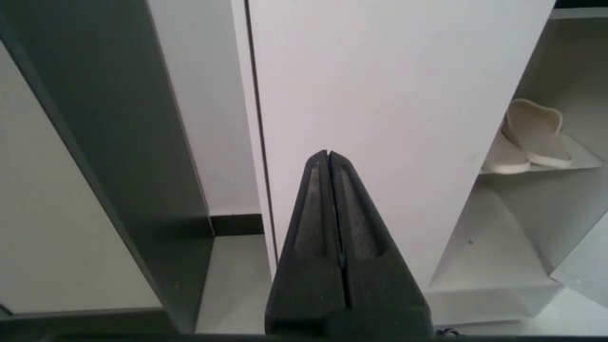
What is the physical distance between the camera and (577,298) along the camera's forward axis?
2.101ft

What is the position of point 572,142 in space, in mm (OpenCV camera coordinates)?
(419, -53, 475)

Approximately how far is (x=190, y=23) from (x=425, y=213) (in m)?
0.446

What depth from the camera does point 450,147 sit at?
33.0 cm

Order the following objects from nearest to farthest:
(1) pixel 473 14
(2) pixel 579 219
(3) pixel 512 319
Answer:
1. (1) pixel 473 14
2. (2) pixel 579 219
3. (3) pixel 512 319

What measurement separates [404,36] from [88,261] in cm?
46.6

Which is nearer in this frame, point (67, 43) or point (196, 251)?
point (67, 43)

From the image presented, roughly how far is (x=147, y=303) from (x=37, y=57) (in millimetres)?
381

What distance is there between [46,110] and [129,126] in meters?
0.123

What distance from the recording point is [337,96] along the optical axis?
0.285 metres

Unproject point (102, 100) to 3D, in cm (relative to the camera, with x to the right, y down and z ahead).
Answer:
(-22.3, -8.5, 34.4)

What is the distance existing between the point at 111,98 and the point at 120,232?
0.534 ft

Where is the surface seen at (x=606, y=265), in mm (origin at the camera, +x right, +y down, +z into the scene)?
(452, 131, 457)

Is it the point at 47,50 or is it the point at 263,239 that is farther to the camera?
the point at 263,239

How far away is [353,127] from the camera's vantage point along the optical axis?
1.011 ft

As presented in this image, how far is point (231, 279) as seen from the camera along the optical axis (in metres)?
0.688

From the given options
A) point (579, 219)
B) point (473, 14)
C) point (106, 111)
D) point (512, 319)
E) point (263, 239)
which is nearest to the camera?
point (473, 14)

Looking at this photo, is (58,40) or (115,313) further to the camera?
(115,313)

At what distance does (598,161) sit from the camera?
17.35 inches

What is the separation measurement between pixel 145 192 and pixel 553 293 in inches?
27.37

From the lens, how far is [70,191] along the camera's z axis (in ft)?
1.110

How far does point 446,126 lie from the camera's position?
31.3 centimetres

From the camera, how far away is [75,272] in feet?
1.407
